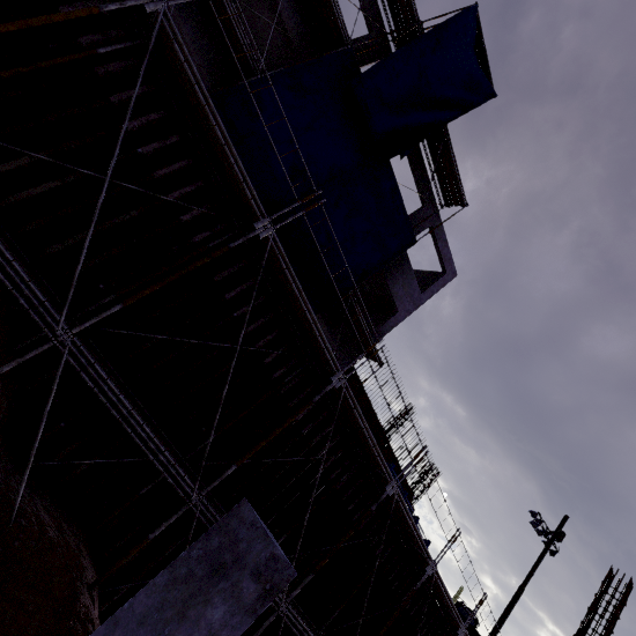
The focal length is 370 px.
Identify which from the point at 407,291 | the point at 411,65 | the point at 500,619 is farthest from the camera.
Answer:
the point at 500,619

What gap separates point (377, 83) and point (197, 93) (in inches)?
362

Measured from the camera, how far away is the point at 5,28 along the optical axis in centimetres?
495

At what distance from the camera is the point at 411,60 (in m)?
14.1

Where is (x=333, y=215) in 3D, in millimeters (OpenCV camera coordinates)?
(627, -3905, 13749)

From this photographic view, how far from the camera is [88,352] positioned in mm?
6652

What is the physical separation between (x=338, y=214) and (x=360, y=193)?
133 cm

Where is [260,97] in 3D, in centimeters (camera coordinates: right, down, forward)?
(-181, -713, 1161)

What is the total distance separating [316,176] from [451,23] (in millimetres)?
9542

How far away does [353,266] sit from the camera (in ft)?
47.9

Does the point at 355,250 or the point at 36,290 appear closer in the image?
the point at 36,290

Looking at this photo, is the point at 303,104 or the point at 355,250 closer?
the point at 303,104

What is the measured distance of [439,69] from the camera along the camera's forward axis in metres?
14.9

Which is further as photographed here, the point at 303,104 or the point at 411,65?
the point at 411,65

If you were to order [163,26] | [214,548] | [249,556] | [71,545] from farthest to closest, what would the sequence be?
[71,545], [163,26], [214,548], [249,556]

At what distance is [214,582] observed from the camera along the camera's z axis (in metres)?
3.26

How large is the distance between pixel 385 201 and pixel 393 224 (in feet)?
3.41

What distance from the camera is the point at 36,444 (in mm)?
6014

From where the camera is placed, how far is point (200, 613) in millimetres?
3172

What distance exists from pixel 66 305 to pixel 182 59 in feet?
14.7

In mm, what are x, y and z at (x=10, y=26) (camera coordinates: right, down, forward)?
(-4170, -3995, 4970)

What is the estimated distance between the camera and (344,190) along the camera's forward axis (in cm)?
1383

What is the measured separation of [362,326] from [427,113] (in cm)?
921
